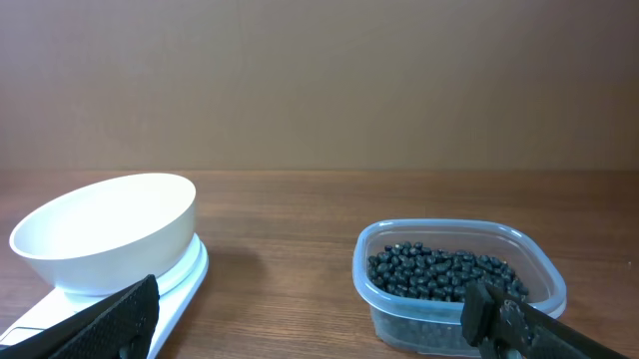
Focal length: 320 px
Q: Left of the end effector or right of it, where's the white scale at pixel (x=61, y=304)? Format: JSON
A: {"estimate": "left"}
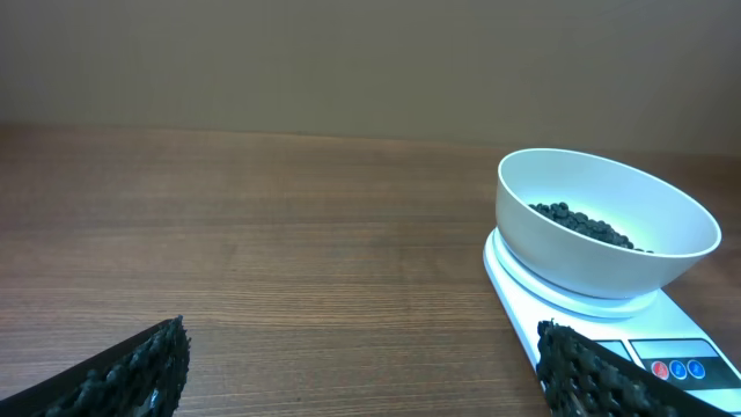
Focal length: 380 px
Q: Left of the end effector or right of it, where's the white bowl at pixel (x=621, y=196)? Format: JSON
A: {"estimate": "right"}
